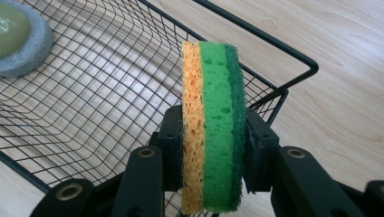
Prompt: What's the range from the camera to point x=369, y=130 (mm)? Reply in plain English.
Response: I'd estimate 221 mm.

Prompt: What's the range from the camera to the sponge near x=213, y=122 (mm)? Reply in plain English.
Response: I'd estimate 74 mm.

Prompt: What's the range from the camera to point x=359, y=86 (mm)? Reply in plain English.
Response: I'd estimate 233 mm.

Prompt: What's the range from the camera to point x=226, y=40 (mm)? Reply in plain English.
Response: I'd estimate 237 mm.

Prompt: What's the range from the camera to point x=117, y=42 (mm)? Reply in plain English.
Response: I'd estimate 227 mm.

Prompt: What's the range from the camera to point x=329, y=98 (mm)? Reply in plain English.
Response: I'd estimate 227 mm.

